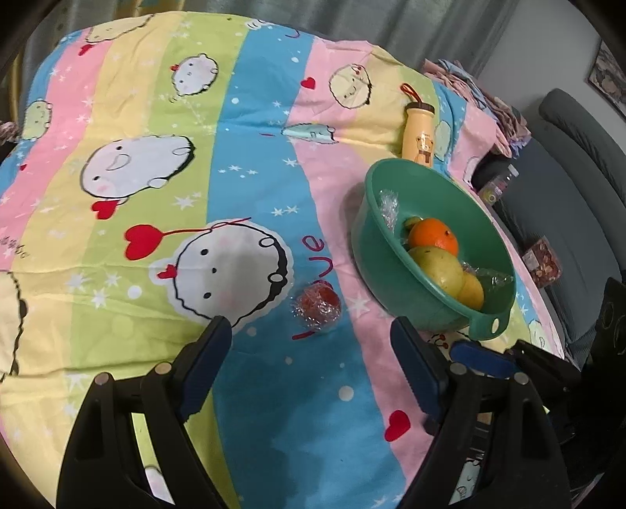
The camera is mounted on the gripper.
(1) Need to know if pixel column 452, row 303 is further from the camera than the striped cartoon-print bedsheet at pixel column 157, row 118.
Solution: no
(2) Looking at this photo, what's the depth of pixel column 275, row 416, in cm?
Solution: 13.6
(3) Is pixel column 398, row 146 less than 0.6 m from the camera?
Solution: yes
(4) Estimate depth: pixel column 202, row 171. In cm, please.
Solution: 25.2
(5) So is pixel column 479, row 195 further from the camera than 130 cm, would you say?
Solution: no
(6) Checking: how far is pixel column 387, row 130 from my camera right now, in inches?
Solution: 17.5
